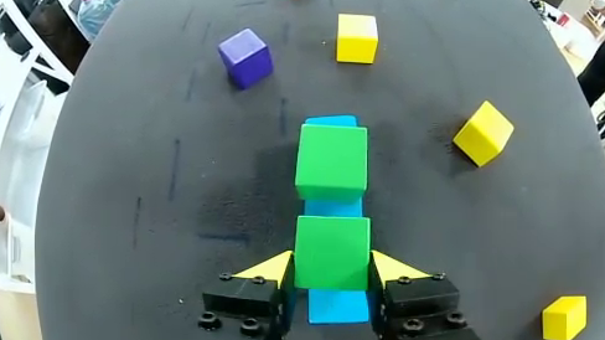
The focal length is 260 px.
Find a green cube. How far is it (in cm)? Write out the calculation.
Location: (331, 243)
Endpoints: (293, 253), (370, 253)
Span in pixels = 370 - 293 = 77 px
Actual span: about 2.9 cm
Depth = focal length * actual span / span in pixels = 260 * 2.9 / 77 = 9.8 cm
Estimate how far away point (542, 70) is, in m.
0.227
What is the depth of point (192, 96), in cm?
19.4
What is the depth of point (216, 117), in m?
0.187
